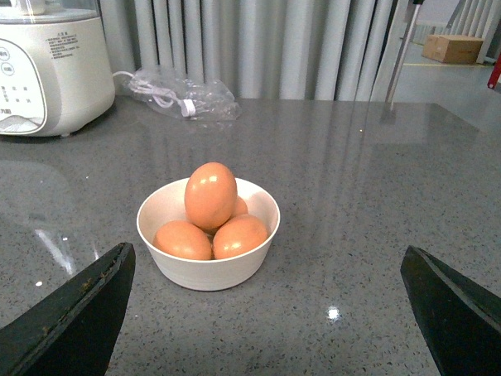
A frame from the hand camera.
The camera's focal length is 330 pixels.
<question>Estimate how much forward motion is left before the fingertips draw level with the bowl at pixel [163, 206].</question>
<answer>17 centimeters</answer>
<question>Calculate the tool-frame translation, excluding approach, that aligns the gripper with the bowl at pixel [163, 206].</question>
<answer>left 8 centimeters; down 10 centimeters</answer>
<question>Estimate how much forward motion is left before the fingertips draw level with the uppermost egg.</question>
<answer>15 centimeters</answer>
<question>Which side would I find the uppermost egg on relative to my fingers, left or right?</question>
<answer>left</answer>
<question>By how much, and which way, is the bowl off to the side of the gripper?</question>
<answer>left 8 centimeters</answer>
